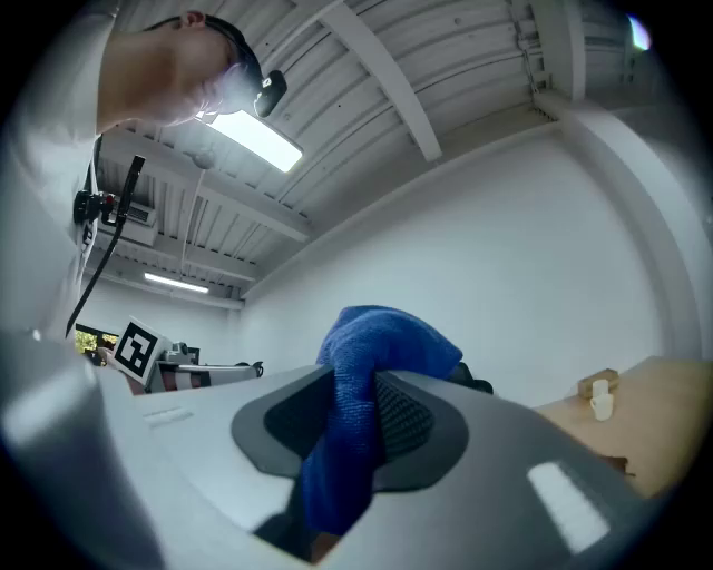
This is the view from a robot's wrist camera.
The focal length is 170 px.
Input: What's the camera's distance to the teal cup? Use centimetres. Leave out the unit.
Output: No teal cup in view
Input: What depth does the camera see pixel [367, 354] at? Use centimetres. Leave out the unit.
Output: 10.1
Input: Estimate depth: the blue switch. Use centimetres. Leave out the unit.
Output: Blue switch not visible
